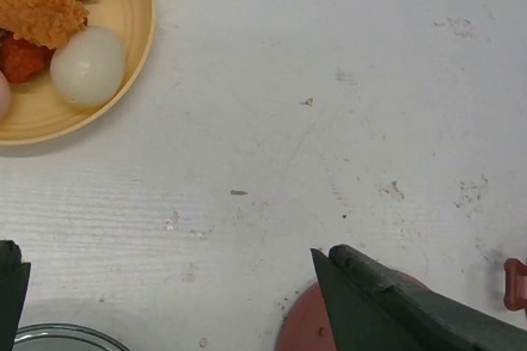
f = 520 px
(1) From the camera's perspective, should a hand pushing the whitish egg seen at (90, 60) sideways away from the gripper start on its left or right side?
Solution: right
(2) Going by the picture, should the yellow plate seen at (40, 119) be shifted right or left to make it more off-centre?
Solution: left
